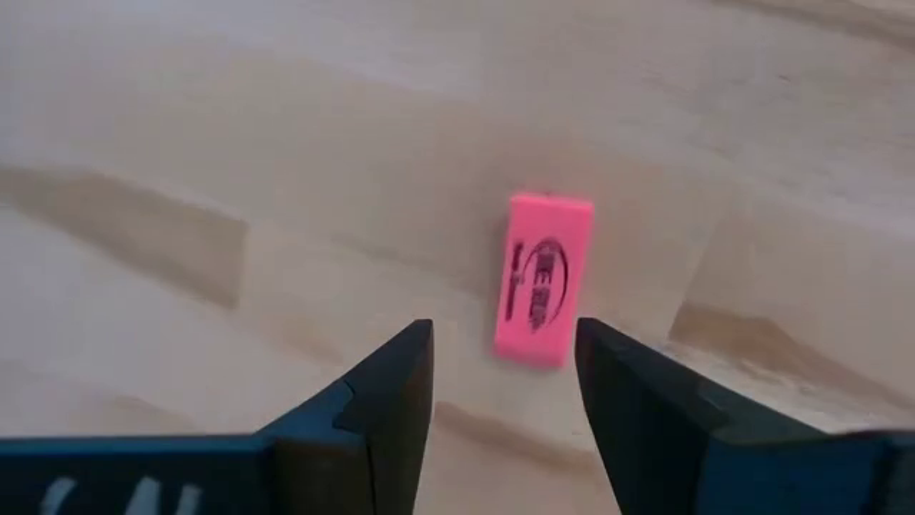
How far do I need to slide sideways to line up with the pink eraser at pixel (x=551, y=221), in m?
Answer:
right 0.012 m
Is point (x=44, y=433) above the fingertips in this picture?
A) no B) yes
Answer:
A
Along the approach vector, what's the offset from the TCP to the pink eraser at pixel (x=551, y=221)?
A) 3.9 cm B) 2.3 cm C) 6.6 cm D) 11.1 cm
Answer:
B
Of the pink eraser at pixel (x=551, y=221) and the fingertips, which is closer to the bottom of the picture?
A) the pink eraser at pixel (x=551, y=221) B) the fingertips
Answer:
B
